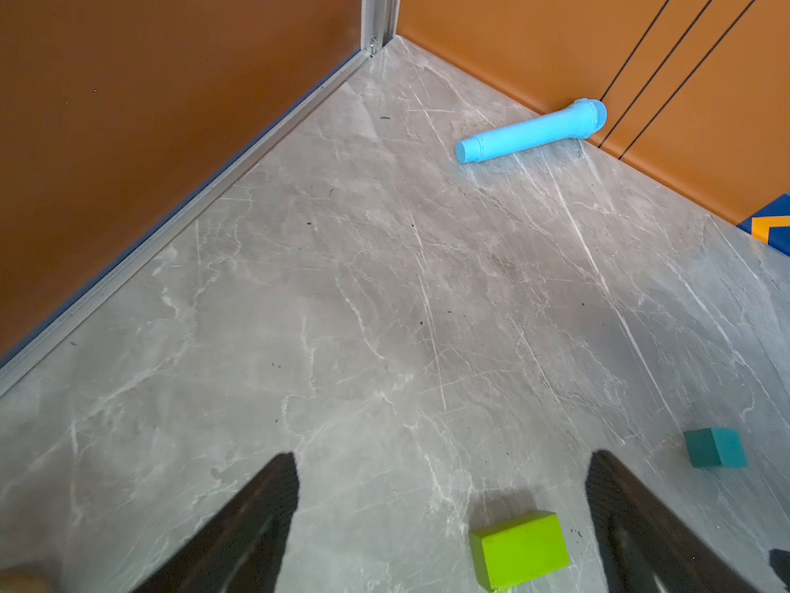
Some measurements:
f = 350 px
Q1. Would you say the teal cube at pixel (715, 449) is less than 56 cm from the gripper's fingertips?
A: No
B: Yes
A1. B

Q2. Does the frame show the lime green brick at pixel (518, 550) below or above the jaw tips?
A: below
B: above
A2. A

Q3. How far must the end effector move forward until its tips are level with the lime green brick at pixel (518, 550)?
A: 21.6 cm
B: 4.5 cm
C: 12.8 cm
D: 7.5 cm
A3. D

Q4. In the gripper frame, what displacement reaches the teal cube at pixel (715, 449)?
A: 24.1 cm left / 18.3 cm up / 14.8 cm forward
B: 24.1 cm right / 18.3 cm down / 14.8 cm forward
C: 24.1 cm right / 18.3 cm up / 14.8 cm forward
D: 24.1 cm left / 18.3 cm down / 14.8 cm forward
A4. B

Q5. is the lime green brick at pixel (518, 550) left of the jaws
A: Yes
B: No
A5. B

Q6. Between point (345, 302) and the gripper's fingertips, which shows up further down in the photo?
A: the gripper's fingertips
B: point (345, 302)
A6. A

